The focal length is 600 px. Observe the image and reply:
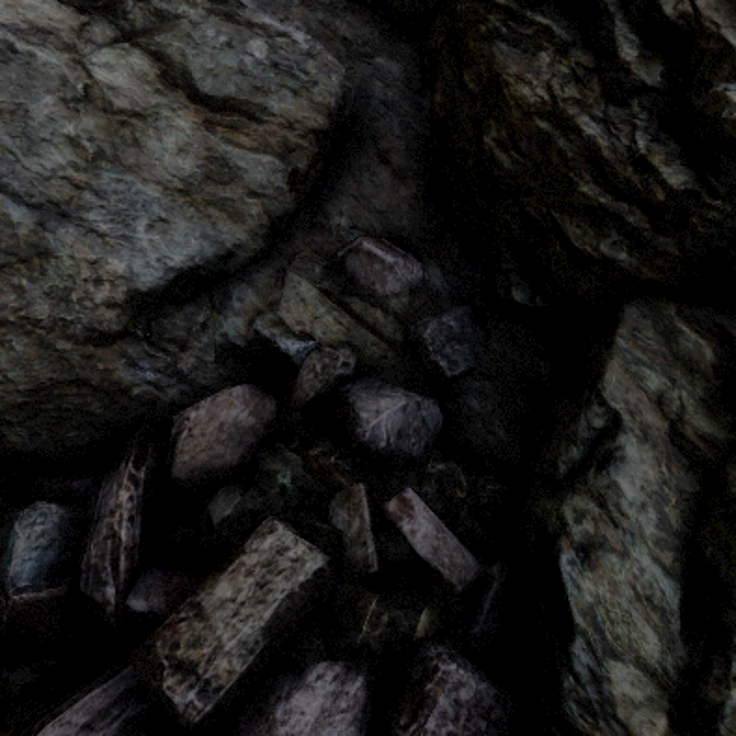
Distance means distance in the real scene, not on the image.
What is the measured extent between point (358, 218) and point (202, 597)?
3.10 meters

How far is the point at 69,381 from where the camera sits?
422 centimetres

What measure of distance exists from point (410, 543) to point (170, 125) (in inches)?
131

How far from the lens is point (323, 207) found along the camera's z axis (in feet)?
16.6

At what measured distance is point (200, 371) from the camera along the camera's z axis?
14.6 feet

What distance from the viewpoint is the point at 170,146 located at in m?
4.42

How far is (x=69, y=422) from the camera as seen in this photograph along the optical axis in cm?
429

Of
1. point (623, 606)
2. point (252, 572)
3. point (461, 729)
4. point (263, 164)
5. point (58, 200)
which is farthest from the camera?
point (263, 164)

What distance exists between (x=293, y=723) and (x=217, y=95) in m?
4.19

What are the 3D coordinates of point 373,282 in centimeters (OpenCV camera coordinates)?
(7, -68, 468)

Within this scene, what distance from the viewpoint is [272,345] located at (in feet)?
14.7

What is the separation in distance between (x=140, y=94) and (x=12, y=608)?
3.34 meters

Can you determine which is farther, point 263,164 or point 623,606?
point 263,164

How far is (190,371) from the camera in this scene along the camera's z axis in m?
4.43

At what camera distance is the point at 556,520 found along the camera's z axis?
2.95 metres

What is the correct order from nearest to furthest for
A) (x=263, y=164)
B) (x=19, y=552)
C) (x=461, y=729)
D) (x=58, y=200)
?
(x=461, y=729) < (x=19, y=552) < (x=58, y=200) < (x=263, y=164)

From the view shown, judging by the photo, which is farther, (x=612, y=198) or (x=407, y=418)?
(x=407, y=418)

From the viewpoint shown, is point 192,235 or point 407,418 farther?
point 192,235

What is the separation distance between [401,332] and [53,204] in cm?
247

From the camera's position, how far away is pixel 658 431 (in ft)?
10.0

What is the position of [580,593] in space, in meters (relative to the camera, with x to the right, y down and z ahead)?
(0.97, 1.01, 2.61)

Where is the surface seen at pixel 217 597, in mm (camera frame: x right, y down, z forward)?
(-775, 1215, 3340)

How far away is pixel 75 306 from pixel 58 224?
1.78 feet
